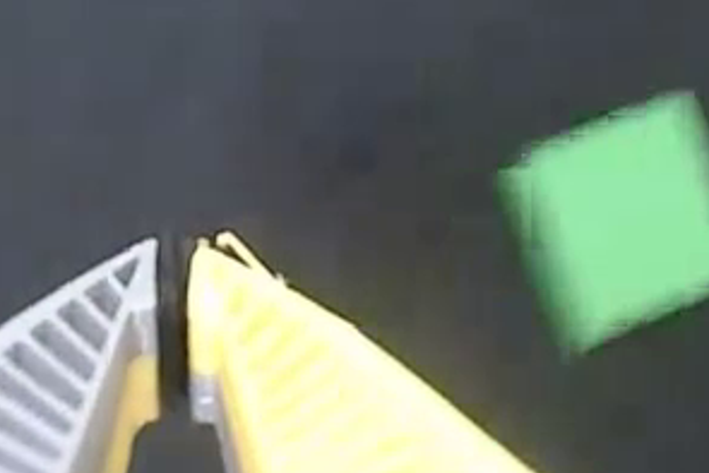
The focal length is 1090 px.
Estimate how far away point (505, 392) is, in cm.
19.4
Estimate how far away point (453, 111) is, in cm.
19.1
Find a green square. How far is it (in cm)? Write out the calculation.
Position in the image: (623, 210)
Opposite edges: (589, 125), (668, 313)
Span in pixels = √((668 − 589)² + (313 − 125)²) = 204 px
Real span ≈ 3.7 cm
Distance = focal length × real span / span in pixels = 1090 × 3.7 / 204 = 19.8 cm
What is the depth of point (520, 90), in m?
0.193
